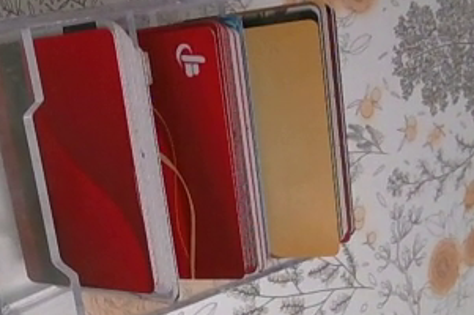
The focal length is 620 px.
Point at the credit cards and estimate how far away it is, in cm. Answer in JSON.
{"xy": [188, 163], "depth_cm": 20.1}
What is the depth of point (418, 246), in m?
0.390
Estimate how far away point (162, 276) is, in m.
0.197
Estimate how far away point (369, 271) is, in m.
0.361
